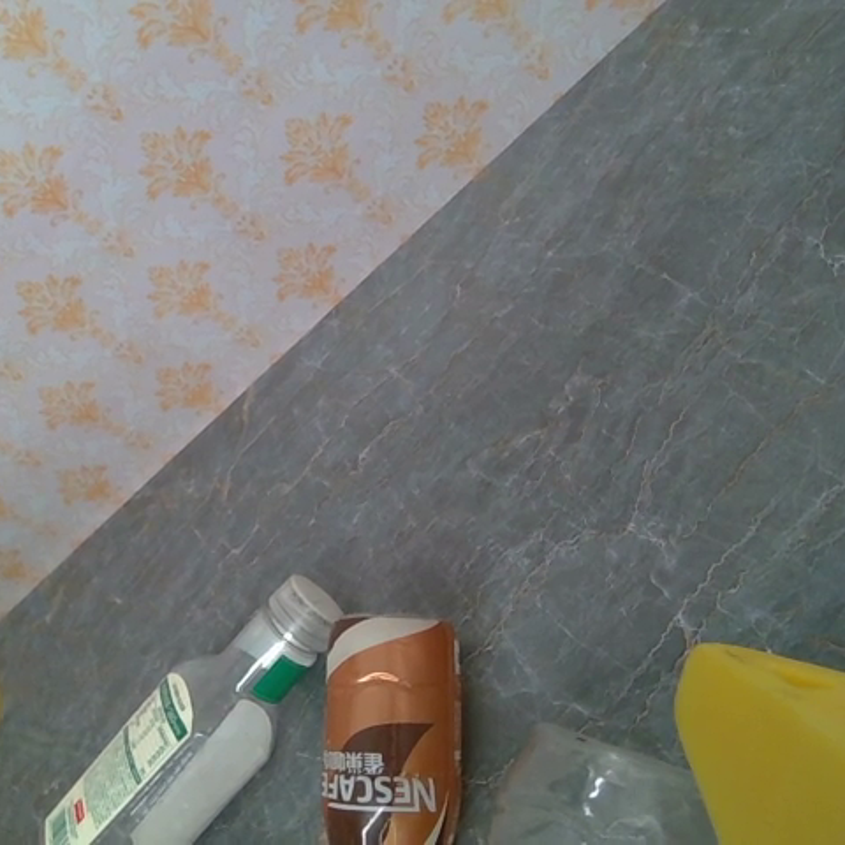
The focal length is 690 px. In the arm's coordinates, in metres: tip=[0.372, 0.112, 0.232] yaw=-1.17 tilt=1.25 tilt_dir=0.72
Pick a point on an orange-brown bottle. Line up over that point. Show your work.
Orange-brown bottle: at (391, 717)
Spot straight below the gripper: (802, 836)
Gap right in the picture ≈ -0.116 m
Gap up in the picture ≈ 0.046 m
Picture right, in the arm's axes = (cos(yaw), sin(yaw)) = (cos(-1.17), sin(-1.17)) = (0.390, -0.921)
Picture up, in the arm's axes = (-sin(yaw), cos(yaw)) = (0.921, 0.390)
Move = gap right × picture right + gap up × picture up = -0.116 × (0.390, -0.921) + 0.046 × (0.921, 0.390) = (-0.003, 0.125) m
Goal = tip + move = (0.372, 0.112) + (-0.003, 0.125) = (0.369, 0.237) m
Length of the move = √((-0.003)² + 0.125²) = 0.125 m
Lined up to begin with (within 0.02 m)? 0.125 ≥ 0.02, so no
